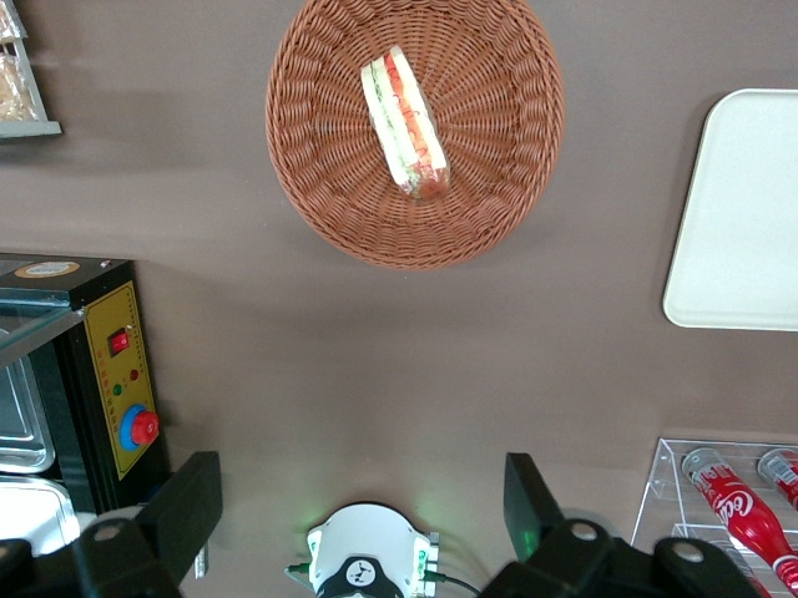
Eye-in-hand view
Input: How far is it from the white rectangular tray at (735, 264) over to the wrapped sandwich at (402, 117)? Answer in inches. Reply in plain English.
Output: Around 16.7 inches, point to point.
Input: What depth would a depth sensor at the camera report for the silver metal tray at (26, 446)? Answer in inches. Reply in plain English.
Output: I'd say 23.1 inches.
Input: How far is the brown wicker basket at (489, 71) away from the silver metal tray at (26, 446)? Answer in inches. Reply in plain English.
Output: The distance is about 27.3 inches.
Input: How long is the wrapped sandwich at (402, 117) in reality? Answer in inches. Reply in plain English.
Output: 5.6 inches or so.
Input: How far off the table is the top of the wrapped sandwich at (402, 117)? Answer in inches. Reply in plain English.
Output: Its top is 4.2 inches up.
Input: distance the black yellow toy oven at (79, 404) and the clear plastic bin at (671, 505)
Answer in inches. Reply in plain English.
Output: 30.8 inches or so.
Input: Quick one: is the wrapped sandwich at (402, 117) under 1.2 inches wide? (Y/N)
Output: N.
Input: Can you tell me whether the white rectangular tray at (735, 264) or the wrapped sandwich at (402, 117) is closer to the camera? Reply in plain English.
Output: The wrapped sandwich is nearer.
